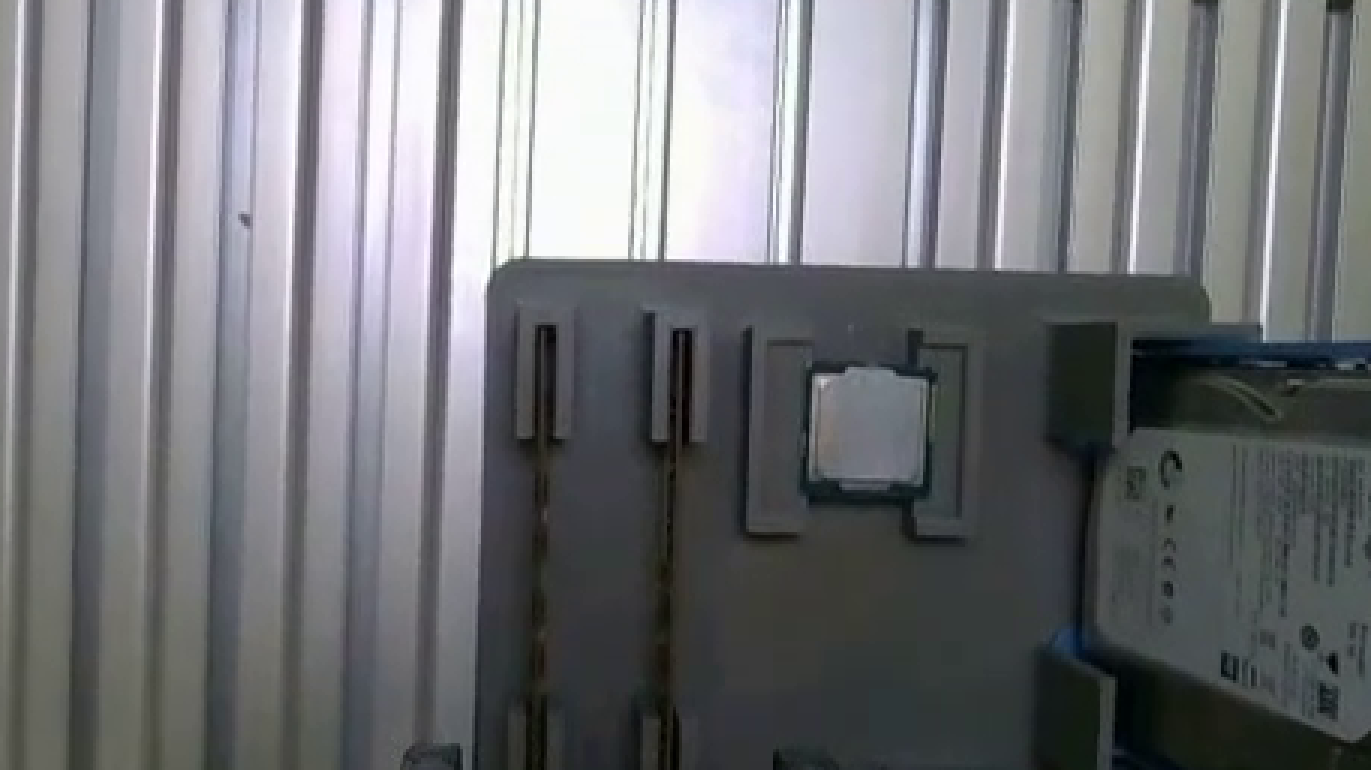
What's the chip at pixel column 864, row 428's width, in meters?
around 0.033 m
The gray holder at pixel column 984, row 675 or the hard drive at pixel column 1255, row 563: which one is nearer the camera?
the hard drive
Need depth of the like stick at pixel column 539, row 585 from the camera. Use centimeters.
around 33.4 cm
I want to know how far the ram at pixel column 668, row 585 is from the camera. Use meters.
around 0.334 m
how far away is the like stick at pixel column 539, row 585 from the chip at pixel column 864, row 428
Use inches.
around 3.9 in
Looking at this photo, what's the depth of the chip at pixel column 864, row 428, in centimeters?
around 32.4 cm
